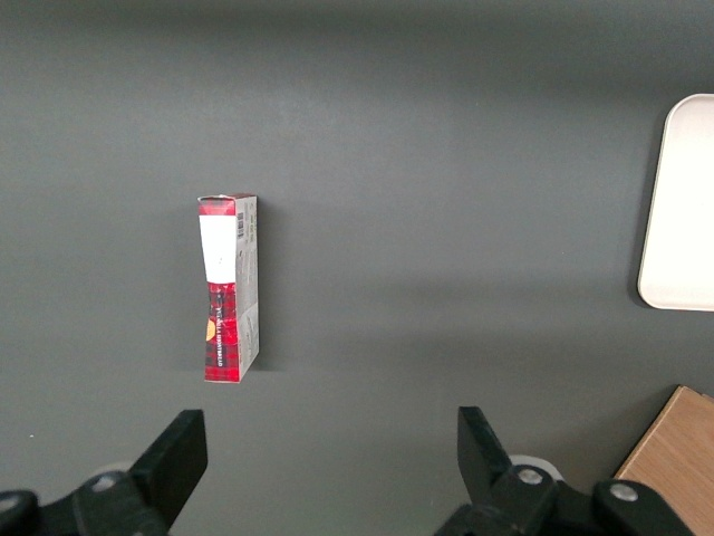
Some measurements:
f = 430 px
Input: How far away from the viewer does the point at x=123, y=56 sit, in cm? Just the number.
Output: 48.6
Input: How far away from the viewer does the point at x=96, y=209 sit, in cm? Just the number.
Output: 51.8
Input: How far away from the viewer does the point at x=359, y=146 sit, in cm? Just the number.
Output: 50.8
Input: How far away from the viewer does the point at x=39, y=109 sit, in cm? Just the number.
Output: 49.7
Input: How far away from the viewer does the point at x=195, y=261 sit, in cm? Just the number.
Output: 53.7
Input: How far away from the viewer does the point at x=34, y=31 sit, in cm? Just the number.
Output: 48.0
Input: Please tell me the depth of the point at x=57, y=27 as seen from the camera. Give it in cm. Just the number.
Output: 47.9
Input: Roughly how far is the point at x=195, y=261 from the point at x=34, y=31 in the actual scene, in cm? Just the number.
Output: 30.4
